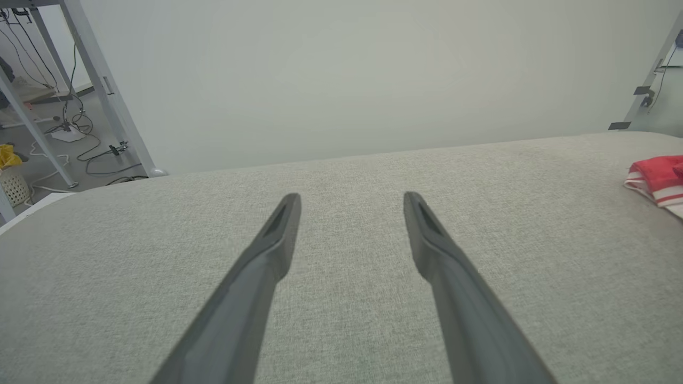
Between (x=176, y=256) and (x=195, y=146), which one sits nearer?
(x=176, y=256)

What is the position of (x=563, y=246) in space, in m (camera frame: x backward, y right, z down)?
(-0.212, 0.187, 0.054)

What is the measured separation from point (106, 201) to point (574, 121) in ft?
3.08

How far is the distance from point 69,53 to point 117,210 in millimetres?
2757

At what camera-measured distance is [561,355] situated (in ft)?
0.48

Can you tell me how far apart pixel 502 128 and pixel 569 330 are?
56.6cm

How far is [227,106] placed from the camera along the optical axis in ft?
1.77

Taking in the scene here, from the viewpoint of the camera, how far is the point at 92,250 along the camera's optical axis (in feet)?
0.78

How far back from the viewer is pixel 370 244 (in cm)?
22.4

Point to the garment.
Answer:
[656, 173]

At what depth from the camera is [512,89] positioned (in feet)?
1.85

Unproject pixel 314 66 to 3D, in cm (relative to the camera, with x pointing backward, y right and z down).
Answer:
(-50.7, -5.2, -22.8)

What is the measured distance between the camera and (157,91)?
20.13 inches

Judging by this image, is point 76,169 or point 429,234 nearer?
point 429,234

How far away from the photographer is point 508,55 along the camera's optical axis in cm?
52.2

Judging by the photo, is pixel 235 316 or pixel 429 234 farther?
pixel 429 234

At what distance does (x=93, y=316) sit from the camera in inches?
7.09

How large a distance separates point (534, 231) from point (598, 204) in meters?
0.10
